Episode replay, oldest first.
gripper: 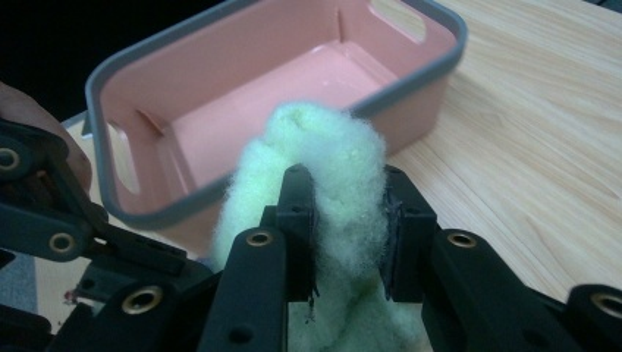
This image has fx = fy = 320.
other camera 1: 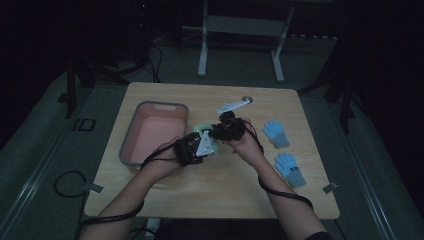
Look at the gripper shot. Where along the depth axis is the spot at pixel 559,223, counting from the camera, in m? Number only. 0.220
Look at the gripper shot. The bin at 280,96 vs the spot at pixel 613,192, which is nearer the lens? spot at pixel 613,192
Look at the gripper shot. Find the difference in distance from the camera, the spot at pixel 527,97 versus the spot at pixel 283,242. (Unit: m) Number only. 0.216
